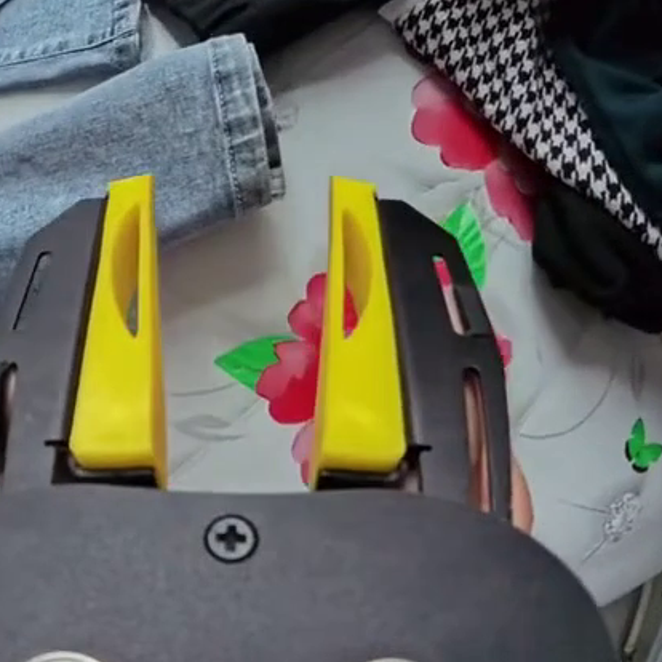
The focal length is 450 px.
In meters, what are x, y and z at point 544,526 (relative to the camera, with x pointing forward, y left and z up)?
(0.247, -0.125, -0.117)

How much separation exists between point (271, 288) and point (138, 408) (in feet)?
0.50

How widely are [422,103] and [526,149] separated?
6.2 centimetres

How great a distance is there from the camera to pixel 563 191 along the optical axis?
211 mm

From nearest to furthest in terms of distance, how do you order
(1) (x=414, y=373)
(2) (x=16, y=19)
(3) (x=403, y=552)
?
(3) (x=403, y=552) < (1) (x=414, y=373) < (2) (x=16, y=19)

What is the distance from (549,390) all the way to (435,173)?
0.440 feet

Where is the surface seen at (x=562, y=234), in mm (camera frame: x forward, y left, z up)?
(216, -119, 41)

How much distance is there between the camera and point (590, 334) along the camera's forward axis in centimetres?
24.9

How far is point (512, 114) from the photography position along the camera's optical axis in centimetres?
21.5

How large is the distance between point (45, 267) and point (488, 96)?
0.23m

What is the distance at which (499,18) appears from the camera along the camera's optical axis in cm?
20.5

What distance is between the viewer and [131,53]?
0.18 metres

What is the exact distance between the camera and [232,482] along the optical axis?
218mm

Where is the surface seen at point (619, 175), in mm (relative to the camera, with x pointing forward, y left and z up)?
(194, -146, 63)

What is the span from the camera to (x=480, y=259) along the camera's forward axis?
23.5 centimetres

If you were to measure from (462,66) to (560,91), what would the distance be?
0.184 feet

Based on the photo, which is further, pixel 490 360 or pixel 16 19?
pixel 16 19

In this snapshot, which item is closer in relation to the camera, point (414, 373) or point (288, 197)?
point (414, 373)

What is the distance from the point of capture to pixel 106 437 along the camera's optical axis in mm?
63

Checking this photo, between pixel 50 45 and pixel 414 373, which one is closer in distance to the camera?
pixel 414 373

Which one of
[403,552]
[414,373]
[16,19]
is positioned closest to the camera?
[403,552]

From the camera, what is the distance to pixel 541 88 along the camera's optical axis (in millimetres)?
209

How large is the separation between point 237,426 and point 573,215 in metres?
0.19
